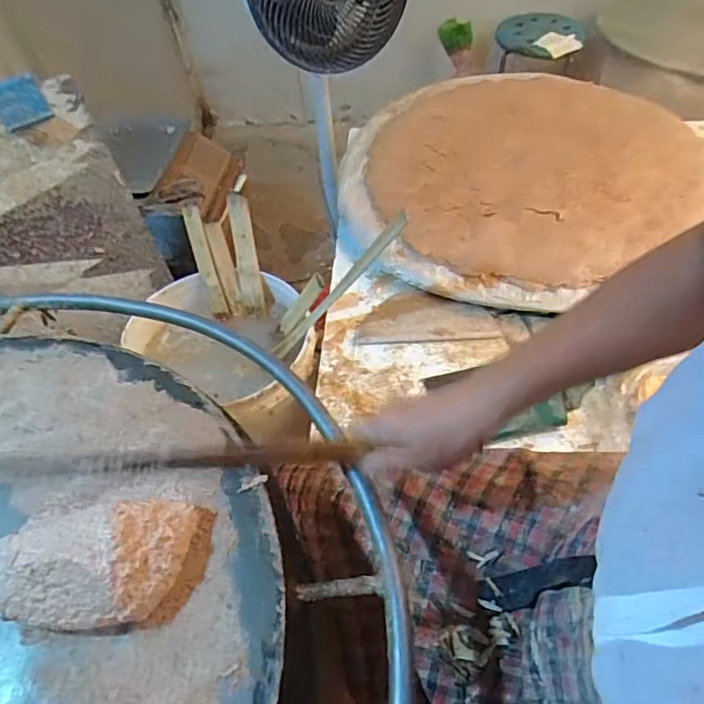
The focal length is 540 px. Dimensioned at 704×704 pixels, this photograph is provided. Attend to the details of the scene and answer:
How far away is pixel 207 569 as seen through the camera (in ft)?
1.43

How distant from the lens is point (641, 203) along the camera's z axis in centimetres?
91.3

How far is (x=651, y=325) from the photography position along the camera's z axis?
1.283 feet

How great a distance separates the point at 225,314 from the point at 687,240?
70.3 cm

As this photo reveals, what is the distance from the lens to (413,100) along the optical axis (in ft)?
3.78

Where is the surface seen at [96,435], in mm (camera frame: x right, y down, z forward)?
(-239, 79, 521)

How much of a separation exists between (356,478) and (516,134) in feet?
2.66

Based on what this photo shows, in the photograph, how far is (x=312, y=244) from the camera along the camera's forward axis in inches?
77.85

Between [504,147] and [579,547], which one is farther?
[504,147]

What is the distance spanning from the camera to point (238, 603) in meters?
0.41

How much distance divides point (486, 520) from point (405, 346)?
12.94 inches

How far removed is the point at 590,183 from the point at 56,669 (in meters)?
0.99

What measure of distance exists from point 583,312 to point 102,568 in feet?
1.31

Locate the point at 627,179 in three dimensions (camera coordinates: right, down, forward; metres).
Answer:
(0.484, -0.301, 0.937)

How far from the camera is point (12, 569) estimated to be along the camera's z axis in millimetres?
398

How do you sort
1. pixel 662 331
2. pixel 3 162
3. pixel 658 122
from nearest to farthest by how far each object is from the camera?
pixel 662 331 → pixel 3 162 → pixel 658 122

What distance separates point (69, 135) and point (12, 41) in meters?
0.69

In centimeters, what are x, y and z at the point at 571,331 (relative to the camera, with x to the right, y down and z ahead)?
(17.0, -1.6, 41.1)

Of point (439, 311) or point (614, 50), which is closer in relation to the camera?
point (439, 311)

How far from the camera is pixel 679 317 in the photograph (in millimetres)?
382

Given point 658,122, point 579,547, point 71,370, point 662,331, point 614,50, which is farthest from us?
point 614,50

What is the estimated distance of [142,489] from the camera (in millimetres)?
483
